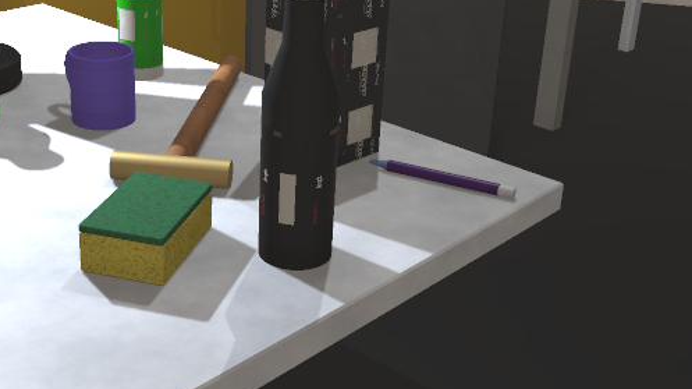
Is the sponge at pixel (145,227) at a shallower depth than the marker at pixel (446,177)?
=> Yes
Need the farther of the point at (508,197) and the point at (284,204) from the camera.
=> The point at (508,197)
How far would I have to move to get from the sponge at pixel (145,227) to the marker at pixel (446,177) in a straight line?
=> 31.7 centimeters
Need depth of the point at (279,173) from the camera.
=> 80.3 centimeters
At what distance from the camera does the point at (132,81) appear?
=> 108.1 centimeters
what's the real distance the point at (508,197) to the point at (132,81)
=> 40.2 centimeters
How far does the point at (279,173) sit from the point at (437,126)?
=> 178.9 centimeters
